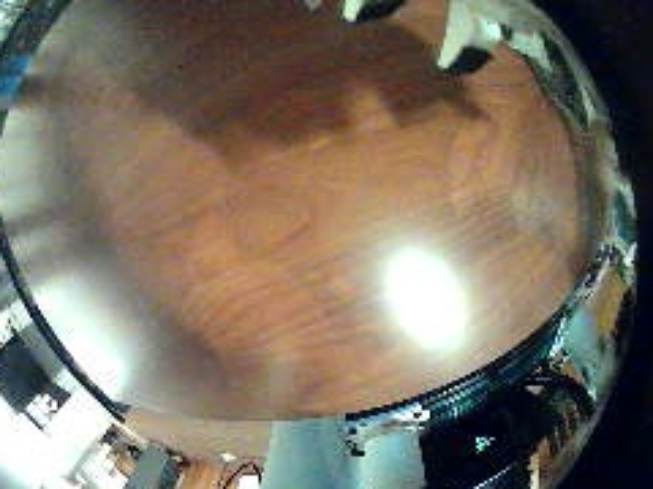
depth gap the spot at pixel (314, 351) vs the spot at pixel (183, 240) (cm) ... 3
depth gap the spot at pixel (355, 389) vs the spot at pixel (276, 243) (cm) ... 5
depth gap the spot at pixel (390, 324) vs the spot at pixel (287, 120) (cm) ... 4
range the spot at pixel (276, 243) to the spot at pixel (183, 240) (cm) ... 6
the spot at pixel (140, 188) camera depth (cm) ... 9
